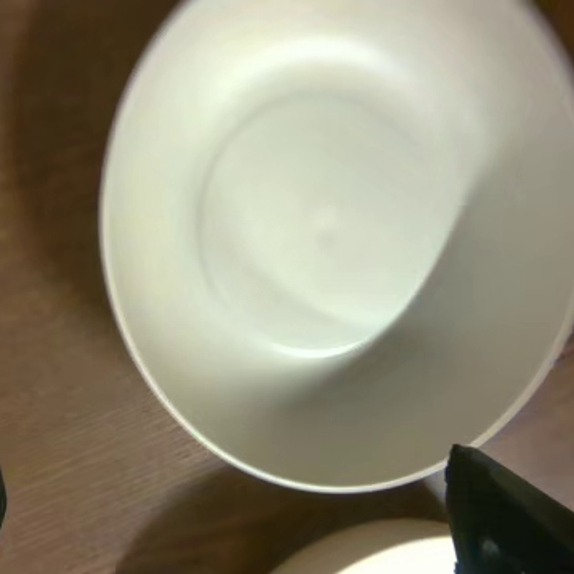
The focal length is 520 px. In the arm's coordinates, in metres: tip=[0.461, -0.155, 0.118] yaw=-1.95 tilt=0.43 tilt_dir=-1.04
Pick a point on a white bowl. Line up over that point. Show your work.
White bowl: at (347, 241)
Going straight down, the gripper lands at: (152, 377)
Offset right in the image ~ 0.095 m
Offset up in the image ~ 0.043 m
Image right, in the arm's axes = (cos(yaw), sin(yaw)) = (cos(-1.95), sin(-1.95)) = (-0.370, -0.929)
Image up, in the arm's axes = (-sin(yaw), cos(yaw)) = (0.929, -0.370)
Move = offset right * image right + offset up * image up = 0.095 * (-0.370, -0.929) + 0.043 * (0.929, -0.370) = (0.005, -0.104) m
Goal = tip + move = (0.461, -0.155) + (0.005, -0.104) = (0.466, -0.259) m
Distance to move = sqrt(0.005**2 + (-0.104)**2) = 0.104 m
Lined up already (within 0.02 m)? 0.104 >= 0.02, so no
